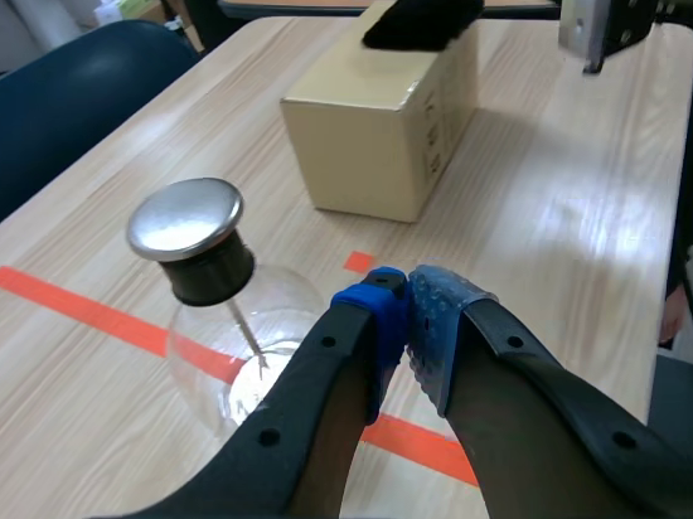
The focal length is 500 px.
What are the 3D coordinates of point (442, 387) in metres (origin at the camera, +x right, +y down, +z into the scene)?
(0.021, 0.028, 0.109)

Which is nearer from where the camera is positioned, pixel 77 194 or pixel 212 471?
pixel 212 471

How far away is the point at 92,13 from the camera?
2153mm

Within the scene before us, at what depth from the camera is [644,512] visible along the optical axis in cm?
5.5

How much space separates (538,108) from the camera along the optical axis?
0.468 meters

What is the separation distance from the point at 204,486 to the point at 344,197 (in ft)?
1.173

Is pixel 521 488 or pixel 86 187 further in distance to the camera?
pixel 86 187

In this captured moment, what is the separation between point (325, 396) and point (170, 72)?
0.700 m

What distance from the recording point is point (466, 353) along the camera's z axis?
0.324 feet

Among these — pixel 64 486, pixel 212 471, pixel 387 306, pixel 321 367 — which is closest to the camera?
pixel 212 471

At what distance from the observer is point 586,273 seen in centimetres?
33.1

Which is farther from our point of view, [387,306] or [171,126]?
[171,126]

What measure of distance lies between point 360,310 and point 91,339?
348 millimetres

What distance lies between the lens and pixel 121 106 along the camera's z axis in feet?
2.090

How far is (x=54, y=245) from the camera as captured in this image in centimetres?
47.6

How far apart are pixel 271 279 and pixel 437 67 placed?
0.216m

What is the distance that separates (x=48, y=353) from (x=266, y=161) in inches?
9.90

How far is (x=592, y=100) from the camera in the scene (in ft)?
1.510

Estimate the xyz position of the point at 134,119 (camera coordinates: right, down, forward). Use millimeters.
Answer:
(-260, -173, 620)

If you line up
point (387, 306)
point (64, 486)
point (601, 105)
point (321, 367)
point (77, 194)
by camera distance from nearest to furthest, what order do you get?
1. point (321, 367)
2. point (387, 306)
3. point (64, 486)
4. point (601, 105)
5. point (77, 194)

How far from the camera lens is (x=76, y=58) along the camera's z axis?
2.074ft

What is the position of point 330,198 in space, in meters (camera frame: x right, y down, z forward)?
(-0.013, -0.051, 0.418)

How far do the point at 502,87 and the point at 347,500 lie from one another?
42.1 centimetres
